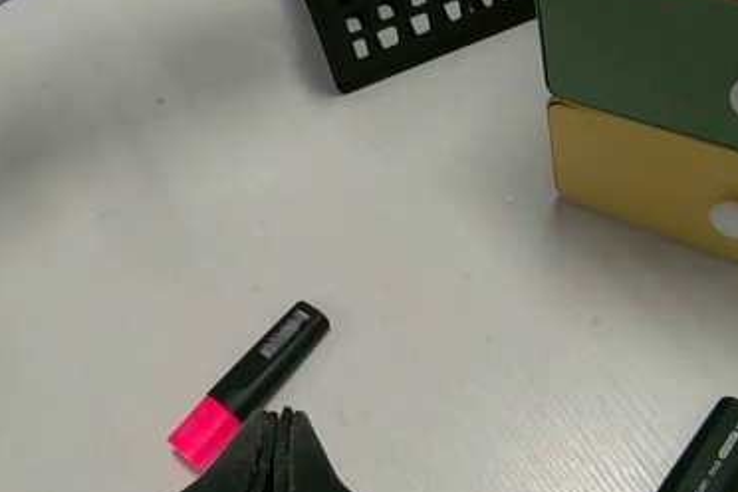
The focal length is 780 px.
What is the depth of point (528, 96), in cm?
46.4
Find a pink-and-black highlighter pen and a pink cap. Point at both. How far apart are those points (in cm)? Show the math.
Pink-and-black highlighter pen: pixel (268, 362), depth ≈ 41.0 cm
Pink cap: pixel (213, 425), depth ≈ 40.1 cm
Gap across the image ≈ 4.3 cm
Depth gap = 41.0 − 40.1 = 0.9 cm
Straight-line distance = √(gap across the image² + depth gap²) = √(4.3² + 0.9²) = 4.4 cm
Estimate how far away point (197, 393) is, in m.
0.431
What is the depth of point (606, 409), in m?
0.357
